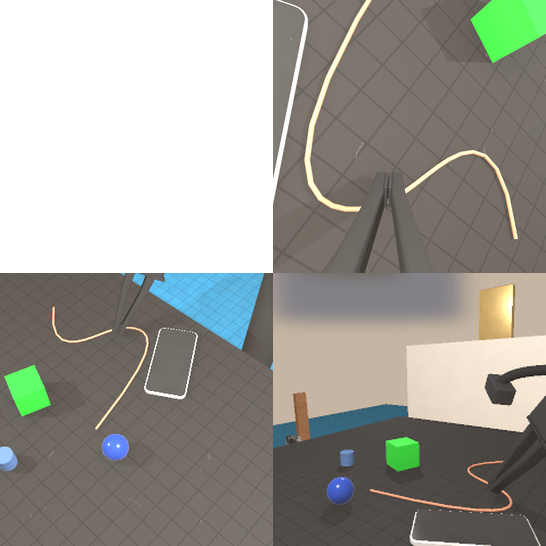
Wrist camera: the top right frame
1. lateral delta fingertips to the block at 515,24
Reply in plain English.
Laterally, the block at 515,24 lies away from the gripper tips by 4.5 in to the right.
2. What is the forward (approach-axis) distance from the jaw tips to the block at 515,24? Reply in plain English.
The gripper's remaining advance to be level with the block at 515,24 is 3.0 in.
